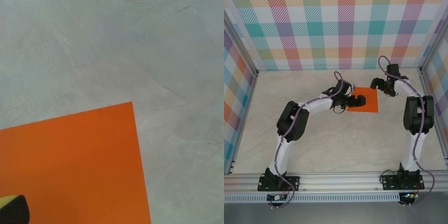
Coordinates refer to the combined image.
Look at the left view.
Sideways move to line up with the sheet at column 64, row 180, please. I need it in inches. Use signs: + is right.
-2.0
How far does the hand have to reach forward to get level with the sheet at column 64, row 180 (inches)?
2.6
